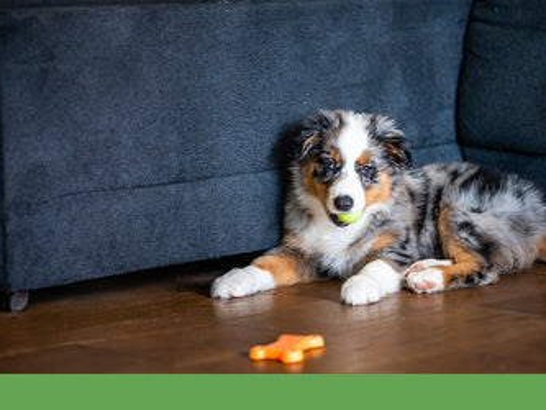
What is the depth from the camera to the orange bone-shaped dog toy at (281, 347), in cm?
262.7
